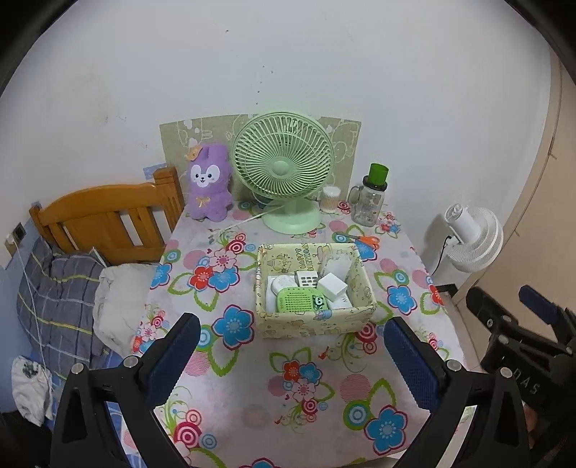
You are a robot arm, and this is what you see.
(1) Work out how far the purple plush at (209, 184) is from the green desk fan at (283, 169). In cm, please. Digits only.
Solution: 25.1
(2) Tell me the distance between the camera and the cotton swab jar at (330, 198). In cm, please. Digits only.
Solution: 64.4
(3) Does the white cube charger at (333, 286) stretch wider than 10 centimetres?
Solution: no
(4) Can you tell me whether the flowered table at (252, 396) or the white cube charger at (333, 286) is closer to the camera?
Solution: flowered table
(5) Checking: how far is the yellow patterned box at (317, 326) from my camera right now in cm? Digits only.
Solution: 35.3
